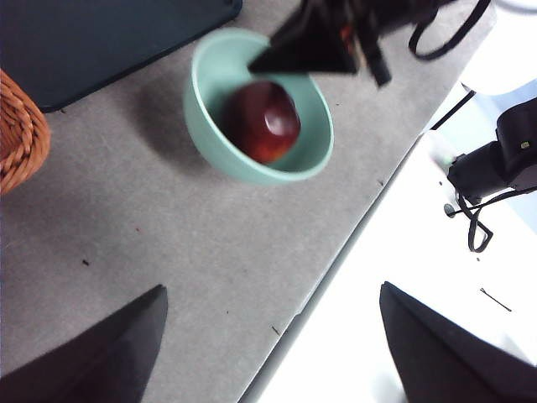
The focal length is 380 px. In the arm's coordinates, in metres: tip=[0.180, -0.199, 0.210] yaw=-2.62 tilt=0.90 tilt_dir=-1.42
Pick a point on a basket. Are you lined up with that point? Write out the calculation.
Basket: at (25, 132)
Going straight down, the gripper lands at: (168, 348)
Error right in the picture ≈ -0.110 m
Error up in the picture ≈ 0.110 m
Picture right, in the arm's axes = (cos(yaw), sin(yaw)) = (cos(-2.62), sin(-2.62)) = (-0.867, -0.498)
Picture up, in the arm's axes = (-sin(yaw), cos(yaw)) = (0.498, -0.867)
Move = error right × picture right + error up × picture up = -0.110 × (-0.867, -0.498) + 0.110 × (0.498, -0.867) = (0.150, -0.041) m
Goal = tip + move = (0.180, -0.199) + (0.150, -0.041) = (0.330, -0.240) m
Length of the move = √(0.150² + (-0.041)²) = 0.156 m
Lined up (within 0.02 m)? 0.156 ≥ 0.02, so no
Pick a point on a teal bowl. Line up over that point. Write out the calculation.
Teal bowl: at (224, 54)
Going straight down, the gripper lands at: (168, 348)
Error right in the picture ≈ 0.003 m
Error up in the picture ≈ 0.207 m
Picture right, in the arm's axes = (cos(yaw), sin(yaw)) = (cos(-2.62), sin(-2.62)) = (-0.867, -0.498)
Picture up, in the arm's axes = (-sin(yaw), cos(yaw)) = (0.498, -0.867)
Move = error right × picture right + error up × picture up = 0.003 × (-0.867, -0.498) + 0.207 × (0.498, -0.867) = (0.100, -0.181) m
Goal = tip + move = (0.180, -0.199) + (0.100, -0.181) = (0.280, -0.380) m
Length of the move = √(0.100² + (-0.181)²) = 0.207 m
Lined up before moving (within 0.02 m)? 0.207 ≥ 0.02, so no
